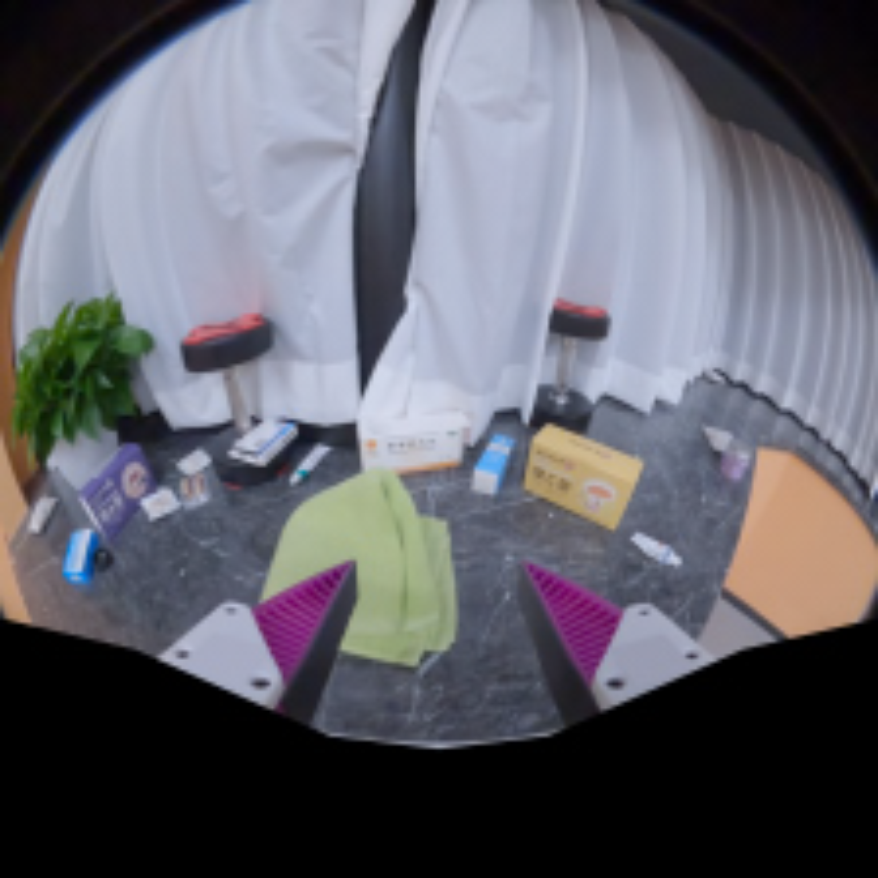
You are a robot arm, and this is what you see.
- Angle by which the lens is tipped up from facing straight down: 58 deg
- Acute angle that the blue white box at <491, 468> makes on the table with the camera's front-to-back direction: 26 deg
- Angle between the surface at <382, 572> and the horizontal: 1 deg
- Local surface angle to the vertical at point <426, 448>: 4 deg
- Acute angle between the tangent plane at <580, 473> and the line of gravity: 3 deg
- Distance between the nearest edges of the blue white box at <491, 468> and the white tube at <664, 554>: 226 millimetres
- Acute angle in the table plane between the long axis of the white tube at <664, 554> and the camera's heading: 38 deg
